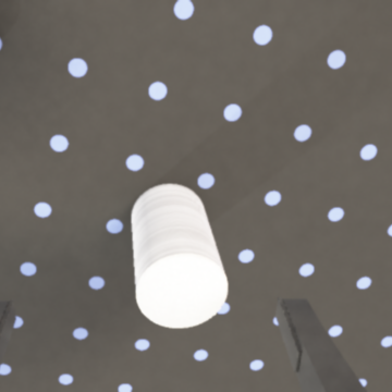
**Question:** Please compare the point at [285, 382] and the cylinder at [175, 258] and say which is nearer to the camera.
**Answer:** cylinder at [175, 258]

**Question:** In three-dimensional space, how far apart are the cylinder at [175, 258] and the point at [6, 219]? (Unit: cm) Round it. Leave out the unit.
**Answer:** 8

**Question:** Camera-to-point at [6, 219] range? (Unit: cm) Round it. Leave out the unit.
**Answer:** 19

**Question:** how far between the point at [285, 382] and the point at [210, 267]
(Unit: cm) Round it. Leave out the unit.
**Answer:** 12

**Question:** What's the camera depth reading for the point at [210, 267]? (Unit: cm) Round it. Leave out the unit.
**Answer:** 15

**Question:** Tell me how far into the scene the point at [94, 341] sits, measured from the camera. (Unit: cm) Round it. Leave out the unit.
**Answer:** 22

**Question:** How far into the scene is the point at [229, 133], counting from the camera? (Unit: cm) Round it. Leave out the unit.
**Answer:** 19

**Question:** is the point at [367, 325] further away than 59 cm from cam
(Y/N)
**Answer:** N.

